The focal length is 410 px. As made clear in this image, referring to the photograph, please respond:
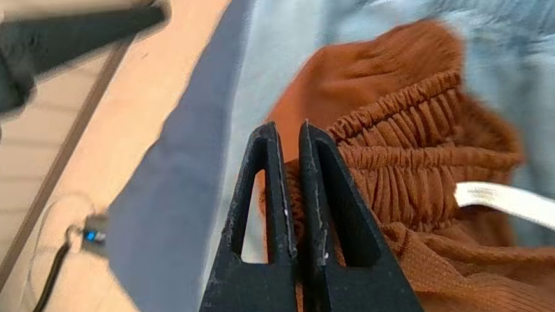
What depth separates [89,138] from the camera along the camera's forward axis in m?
1.378

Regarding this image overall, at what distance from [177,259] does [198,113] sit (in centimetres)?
13.9

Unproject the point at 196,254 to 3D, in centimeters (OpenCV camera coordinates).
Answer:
(-7.4, 8.9, 37.0)

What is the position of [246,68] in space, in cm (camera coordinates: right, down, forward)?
(-2.6, -7.2, 33.5)

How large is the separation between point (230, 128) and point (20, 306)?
60.63 inches

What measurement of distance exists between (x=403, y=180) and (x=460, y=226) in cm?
4.1

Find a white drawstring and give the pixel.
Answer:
(533, 208)

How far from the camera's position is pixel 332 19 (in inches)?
11.39

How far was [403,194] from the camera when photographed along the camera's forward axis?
179 millimetres

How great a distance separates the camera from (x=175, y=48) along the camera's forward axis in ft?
4.099

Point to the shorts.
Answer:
(399,119)

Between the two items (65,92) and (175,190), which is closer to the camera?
(175,190)

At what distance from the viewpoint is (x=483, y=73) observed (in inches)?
10.04

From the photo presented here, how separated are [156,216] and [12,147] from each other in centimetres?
106.7

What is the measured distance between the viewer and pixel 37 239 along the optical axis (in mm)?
1453

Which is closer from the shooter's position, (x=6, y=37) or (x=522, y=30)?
(x=6, y=37)

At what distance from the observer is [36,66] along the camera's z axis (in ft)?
0.593

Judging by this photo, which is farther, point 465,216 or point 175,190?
point 175,190

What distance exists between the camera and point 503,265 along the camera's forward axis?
168 mm
